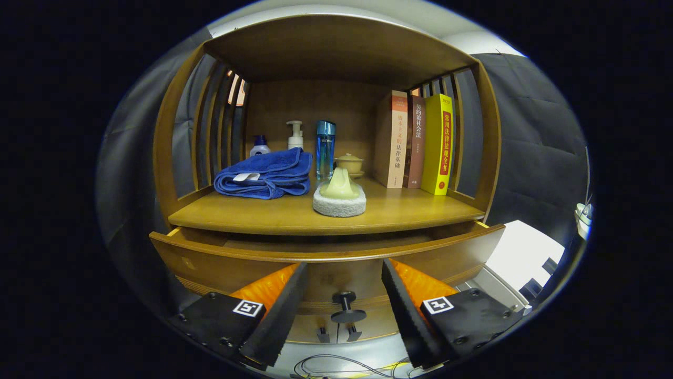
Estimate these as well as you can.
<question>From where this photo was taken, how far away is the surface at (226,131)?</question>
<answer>approx. 32.9 cm</answer>
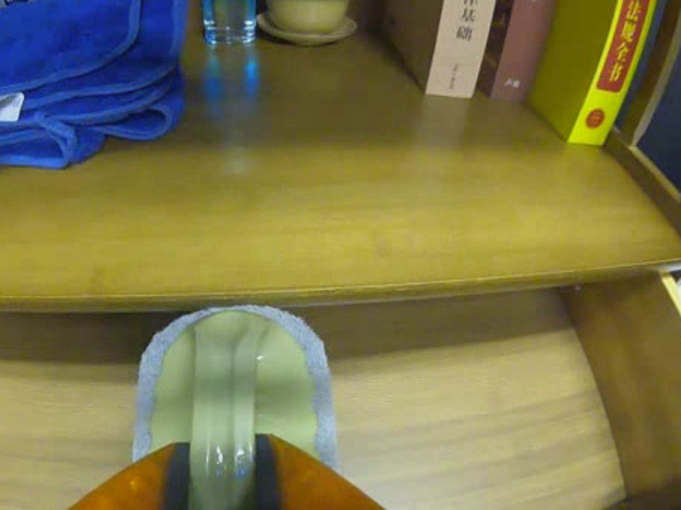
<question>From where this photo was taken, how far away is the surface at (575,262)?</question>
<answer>approx. 23.9 cm</answer>
